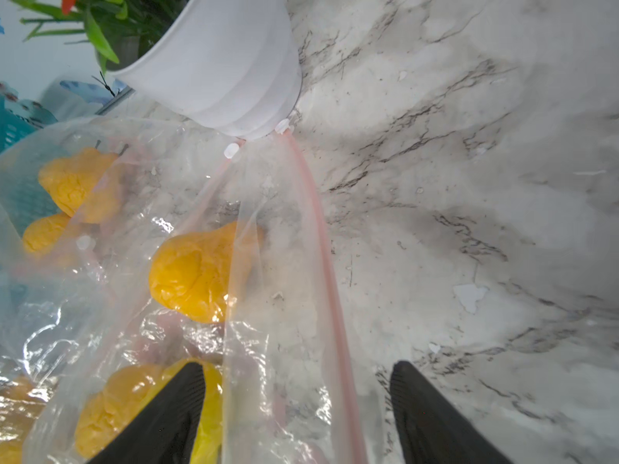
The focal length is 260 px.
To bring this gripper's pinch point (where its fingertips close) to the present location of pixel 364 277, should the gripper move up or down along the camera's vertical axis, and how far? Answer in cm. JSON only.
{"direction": "up", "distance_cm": 2.2}

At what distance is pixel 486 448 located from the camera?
64 mm

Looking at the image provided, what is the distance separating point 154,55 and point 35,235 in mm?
281

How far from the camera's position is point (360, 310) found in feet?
0.577

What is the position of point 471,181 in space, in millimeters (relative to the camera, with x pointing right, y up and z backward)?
(96, 28, -163)

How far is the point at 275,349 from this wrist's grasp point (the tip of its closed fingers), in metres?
0.107

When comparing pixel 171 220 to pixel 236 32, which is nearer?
pixel 236 32

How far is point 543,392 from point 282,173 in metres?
0.200

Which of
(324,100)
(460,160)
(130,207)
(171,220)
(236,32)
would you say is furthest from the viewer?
(130,207)

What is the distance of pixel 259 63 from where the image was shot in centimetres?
16.7

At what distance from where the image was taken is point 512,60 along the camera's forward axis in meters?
0.166

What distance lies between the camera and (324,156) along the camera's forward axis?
0.209 m

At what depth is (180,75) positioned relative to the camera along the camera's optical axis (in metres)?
0.143

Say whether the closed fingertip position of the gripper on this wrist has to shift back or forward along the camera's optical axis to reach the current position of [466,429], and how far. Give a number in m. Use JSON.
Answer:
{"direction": "back", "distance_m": 0.026}

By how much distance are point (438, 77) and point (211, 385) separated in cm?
25.6

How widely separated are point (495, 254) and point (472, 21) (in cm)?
14.5

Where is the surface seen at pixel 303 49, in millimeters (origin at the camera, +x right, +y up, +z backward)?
(-7, 157, -239)

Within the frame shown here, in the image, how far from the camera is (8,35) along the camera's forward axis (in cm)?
32.4

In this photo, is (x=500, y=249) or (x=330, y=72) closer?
(x=500, y=249)

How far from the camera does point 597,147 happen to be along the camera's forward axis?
0.143m

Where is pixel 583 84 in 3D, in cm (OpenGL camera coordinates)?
(14.6, 7.4, -15.0)

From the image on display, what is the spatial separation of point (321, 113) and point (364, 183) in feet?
0.235

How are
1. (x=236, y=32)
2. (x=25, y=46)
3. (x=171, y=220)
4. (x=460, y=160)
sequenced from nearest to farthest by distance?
1. (x=236, y=32)
2. (x=460, y=160)
3. (x=171, y=220)
4. (x=25, y=46)

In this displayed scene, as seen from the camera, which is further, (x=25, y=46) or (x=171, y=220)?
(x=25, y=46)

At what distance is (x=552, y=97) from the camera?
154mm

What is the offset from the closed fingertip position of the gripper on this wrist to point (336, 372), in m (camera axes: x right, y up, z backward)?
(0.024, -0.037, -0.079)

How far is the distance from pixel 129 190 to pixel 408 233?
33.8 cm
